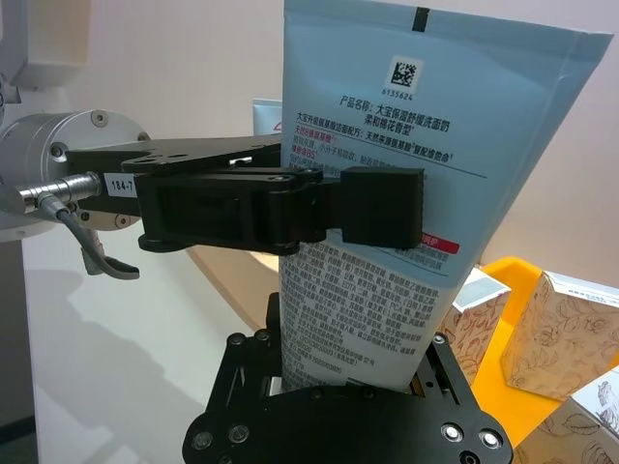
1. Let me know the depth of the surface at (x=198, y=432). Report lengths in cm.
11.0 cm
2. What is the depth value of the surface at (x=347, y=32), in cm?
7.9 cm
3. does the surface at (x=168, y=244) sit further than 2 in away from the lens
yes
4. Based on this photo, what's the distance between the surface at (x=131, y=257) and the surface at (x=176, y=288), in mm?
75 mm
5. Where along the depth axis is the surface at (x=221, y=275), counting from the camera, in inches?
15.1 in
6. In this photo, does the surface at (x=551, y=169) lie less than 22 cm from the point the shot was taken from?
no
